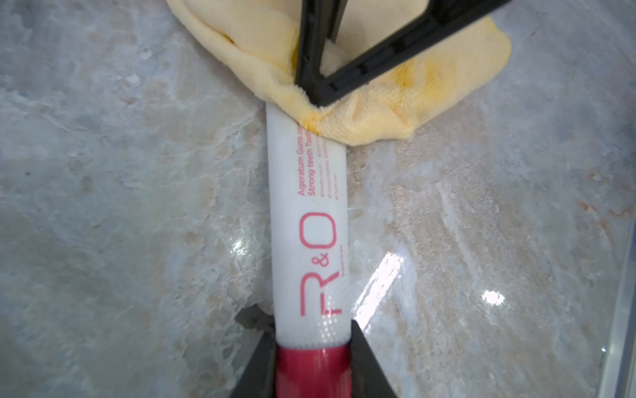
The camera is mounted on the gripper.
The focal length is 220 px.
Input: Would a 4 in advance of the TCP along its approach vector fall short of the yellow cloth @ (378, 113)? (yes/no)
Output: No.
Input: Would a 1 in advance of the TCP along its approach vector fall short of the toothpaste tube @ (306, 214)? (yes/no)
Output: No.
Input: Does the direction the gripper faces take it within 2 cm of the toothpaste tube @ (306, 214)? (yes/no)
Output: No.
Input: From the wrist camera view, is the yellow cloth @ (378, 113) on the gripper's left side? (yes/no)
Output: No.
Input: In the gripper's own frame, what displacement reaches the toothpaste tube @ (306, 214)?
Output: Left by 0.1 in / up by 1.7 in / forward by 0.5 in.
